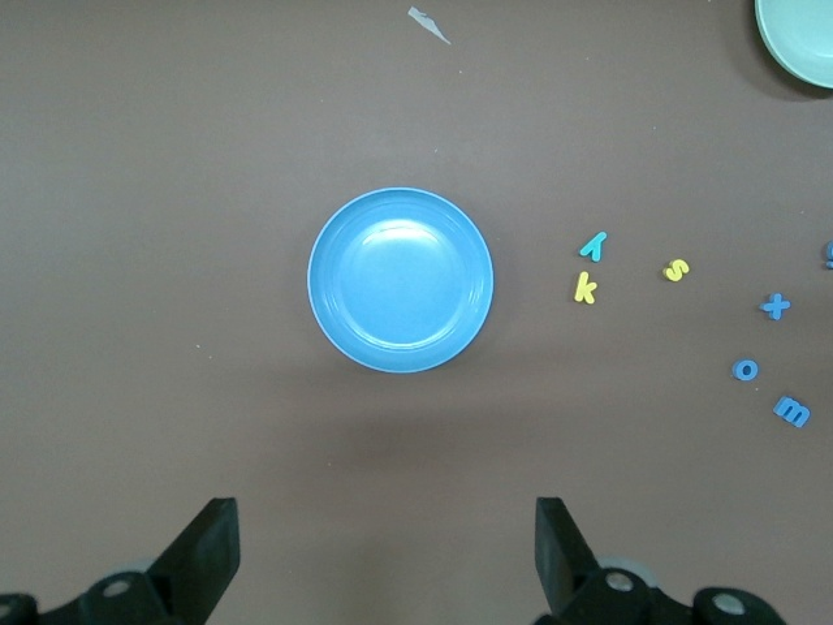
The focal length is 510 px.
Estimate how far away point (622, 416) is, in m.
0.583
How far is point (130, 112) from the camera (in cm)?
53.2
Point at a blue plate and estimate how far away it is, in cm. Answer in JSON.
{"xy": [400, 283], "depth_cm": 55.5}
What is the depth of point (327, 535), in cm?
60.0
